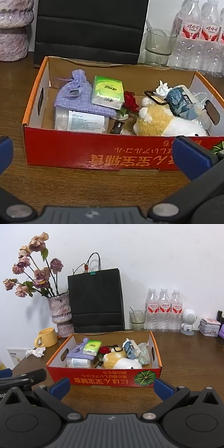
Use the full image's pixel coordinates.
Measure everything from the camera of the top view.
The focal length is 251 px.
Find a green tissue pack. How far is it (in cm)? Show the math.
Pixel: (108, 91)
Endpoints: (92, 89), (123, 96)
Span in pixels = √((123 - 92)² + (96 - 89)²) = 32 px
Real span ≈ 5.1 cm
Depth = focal length · real span / span in pixels = 251 · 5.1 / 32 = 40.0 cm
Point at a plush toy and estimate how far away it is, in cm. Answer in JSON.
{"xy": [164, 120], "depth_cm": 36.8}
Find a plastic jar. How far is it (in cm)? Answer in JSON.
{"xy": [79, 120], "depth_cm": 37.3}
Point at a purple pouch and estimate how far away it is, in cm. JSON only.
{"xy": [76, 95], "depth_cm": 40.6}
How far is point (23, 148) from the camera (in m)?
0.35
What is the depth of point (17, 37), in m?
0.60
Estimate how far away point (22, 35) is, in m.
0.61
